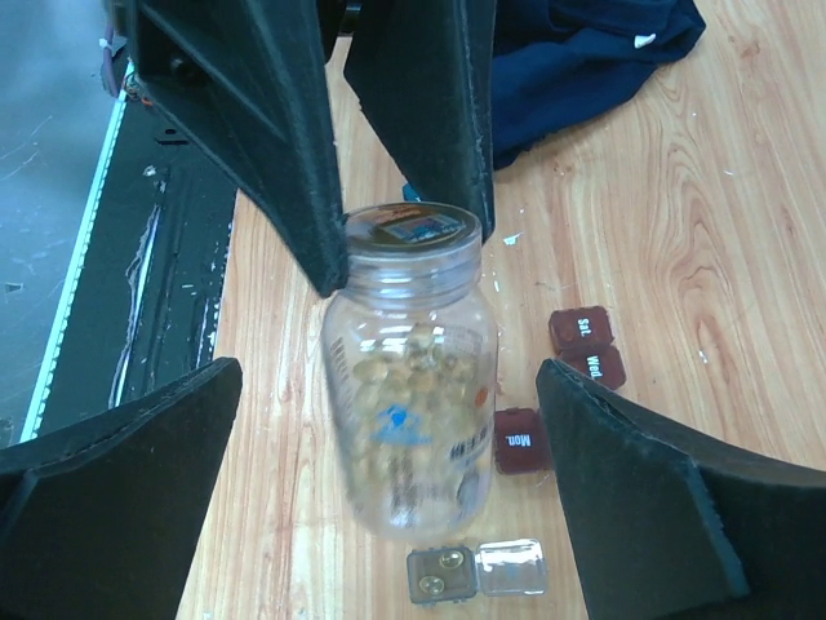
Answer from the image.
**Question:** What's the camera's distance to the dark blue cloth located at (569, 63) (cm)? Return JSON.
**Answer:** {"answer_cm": 39.2}

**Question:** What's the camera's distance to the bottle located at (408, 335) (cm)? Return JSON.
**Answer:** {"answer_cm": 12.2}

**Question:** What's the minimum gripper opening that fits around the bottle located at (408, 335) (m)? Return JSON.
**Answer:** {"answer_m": 0.047}

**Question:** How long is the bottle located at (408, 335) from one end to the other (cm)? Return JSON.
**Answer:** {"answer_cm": 10.0}

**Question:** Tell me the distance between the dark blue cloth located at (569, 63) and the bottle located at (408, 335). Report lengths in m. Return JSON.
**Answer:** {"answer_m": 0.358}

